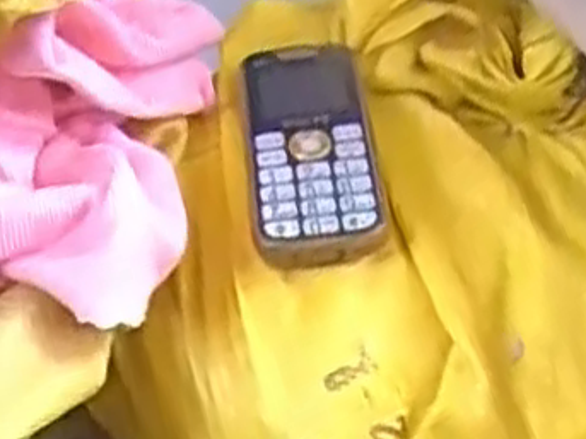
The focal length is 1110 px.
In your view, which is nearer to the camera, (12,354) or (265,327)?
(12,354)

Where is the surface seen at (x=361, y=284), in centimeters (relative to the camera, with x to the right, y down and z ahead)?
(3.0, 2.9, 49.3)

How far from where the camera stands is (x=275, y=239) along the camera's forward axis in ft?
1.566

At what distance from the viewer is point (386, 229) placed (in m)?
0.490

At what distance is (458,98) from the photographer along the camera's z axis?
590mm

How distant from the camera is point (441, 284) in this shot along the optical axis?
492mm

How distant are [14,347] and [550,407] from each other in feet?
0.717

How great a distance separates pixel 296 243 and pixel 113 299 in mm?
82

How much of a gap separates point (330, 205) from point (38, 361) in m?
0.142

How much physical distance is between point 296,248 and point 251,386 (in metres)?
0.061

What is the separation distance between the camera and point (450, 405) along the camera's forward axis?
454 millimetres

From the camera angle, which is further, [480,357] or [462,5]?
[462,5]

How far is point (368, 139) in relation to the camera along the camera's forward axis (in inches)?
20.52

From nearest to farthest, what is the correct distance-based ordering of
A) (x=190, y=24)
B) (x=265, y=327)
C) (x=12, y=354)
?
(x=12, y=354) < (x=265, y=327) < (x=190, y=24)

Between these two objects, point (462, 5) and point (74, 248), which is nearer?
point (74, 248)

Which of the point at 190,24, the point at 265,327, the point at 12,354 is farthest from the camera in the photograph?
the point at 190,24

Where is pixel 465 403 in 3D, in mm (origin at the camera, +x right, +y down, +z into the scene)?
(70, 75, 455)

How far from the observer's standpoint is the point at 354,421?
0.456 metres

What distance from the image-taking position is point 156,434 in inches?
18.50

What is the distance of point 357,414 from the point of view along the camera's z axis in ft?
1.501

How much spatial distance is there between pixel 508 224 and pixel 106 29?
20.8 cm

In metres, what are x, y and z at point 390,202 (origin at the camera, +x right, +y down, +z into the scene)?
(0.045, -0.008, 0.515)

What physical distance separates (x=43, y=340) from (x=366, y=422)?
13.3cm
